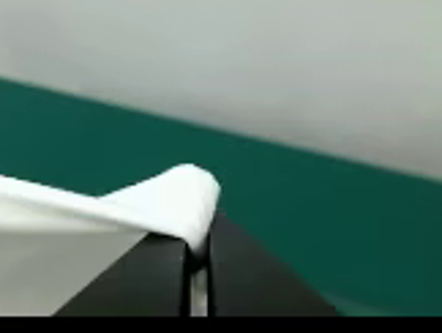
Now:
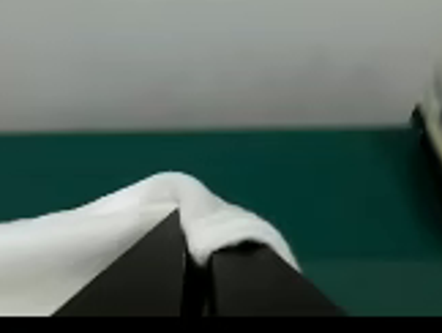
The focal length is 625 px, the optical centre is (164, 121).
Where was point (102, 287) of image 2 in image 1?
on the gripper
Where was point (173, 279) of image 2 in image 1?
on the gripper
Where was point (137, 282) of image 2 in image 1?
on the gripper
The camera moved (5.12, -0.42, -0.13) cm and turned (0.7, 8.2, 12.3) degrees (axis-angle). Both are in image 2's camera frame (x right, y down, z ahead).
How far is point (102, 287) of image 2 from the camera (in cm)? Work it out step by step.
In image 1: it moves with the camera, so can't triangulate
Estimated depth ≈ 11.1 cm
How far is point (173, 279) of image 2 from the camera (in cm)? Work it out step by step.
In image 1: it moves with the camera, so can't triangulate
Estimated depth ≈ 11.6 cm
